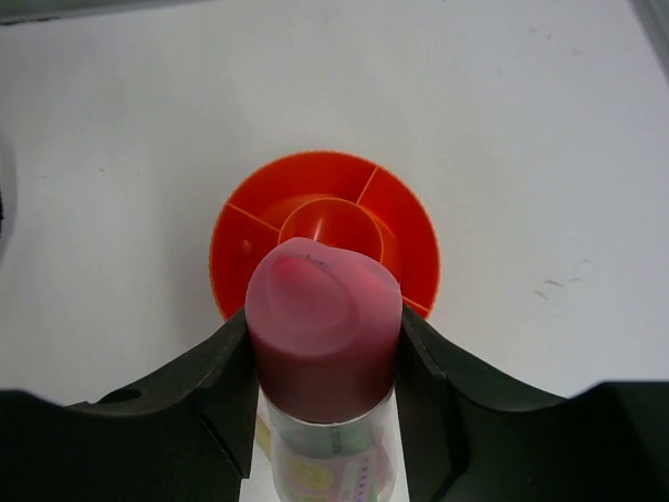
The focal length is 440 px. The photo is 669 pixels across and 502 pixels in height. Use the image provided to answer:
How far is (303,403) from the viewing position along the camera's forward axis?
113 millimetres

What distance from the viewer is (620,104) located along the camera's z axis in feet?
1.502

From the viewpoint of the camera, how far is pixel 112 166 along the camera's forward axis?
374 millimetres

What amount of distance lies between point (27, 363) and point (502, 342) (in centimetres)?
38.1

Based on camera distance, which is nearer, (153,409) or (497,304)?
(153,409)

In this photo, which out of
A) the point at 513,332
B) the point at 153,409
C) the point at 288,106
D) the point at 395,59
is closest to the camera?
the point at 153,409

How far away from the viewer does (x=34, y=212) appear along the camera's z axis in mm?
357

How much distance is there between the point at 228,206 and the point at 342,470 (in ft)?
0.608

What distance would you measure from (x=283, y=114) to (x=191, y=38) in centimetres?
11.9

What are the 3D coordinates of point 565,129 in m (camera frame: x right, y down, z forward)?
(0.235, -0.123, 0.439)

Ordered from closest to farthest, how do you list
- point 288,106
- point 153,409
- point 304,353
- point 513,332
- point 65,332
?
point 153,409
point 304,353
point 65,332
point 513,332
point 288,106

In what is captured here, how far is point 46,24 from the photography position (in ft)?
1.318

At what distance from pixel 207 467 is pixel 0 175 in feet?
1.300

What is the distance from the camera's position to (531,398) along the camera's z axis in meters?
0.070

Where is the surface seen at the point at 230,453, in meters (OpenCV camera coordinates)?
(-0.023, 0.045, 0.095)

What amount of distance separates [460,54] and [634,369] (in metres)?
0.343

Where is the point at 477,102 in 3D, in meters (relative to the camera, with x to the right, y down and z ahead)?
(0.143, -0.149, 0.434)

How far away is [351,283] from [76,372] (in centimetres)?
31.0

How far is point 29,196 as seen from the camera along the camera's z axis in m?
0.360

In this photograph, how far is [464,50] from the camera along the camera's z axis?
448mm

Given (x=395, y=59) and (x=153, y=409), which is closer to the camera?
(x=153, y=409)

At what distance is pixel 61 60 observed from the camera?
0.394 meters

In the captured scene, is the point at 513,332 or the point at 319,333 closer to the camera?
the point at 319,333
